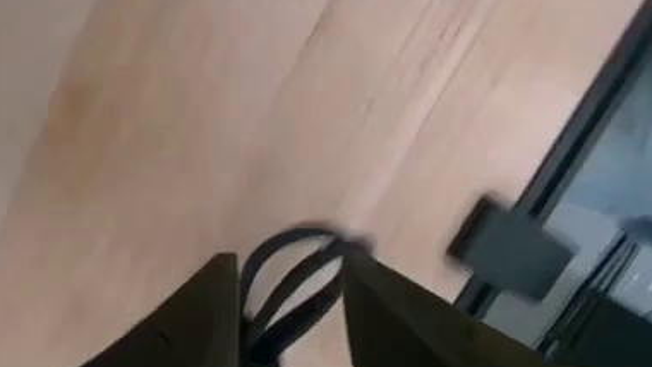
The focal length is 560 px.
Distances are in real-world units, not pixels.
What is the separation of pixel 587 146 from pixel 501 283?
0.189ft

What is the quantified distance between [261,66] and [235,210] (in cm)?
3.8

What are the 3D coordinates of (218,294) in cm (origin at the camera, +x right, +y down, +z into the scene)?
(-1.6, 1.7, 8.3)

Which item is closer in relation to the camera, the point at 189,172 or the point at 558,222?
the point at 189,172

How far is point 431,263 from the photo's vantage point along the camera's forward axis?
7.75 inches

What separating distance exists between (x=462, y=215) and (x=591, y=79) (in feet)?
0.21

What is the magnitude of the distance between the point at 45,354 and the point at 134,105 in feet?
0.22

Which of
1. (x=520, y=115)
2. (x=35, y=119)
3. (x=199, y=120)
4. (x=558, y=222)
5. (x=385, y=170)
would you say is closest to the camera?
(x=35, y=119)

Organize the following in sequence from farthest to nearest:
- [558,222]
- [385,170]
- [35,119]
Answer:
[558,222] > [385,170] > [35,119]

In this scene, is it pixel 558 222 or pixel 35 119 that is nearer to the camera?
pixel 35 119

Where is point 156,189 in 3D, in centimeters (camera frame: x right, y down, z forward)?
(-4.0, 0.1, 12.8)

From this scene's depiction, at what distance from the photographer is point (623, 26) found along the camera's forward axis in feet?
0.65

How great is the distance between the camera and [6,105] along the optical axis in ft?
0.33

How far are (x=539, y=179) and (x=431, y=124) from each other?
0.06 meters

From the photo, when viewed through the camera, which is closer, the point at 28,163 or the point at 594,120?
the point at 28,163

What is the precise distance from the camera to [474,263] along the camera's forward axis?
200 mm

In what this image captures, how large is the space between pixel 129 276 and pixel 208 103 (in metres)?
0.05

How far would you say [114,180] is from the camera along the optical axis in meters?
0.12

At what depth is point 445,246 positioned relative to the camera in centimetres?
19.7

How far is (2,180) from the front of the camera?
0.11 metres

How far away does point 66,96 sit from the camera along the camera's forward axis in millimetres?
108

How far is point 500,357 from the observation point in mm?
69

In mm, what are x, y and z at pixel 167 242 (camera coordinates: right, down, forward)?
(-40, 15, 136)
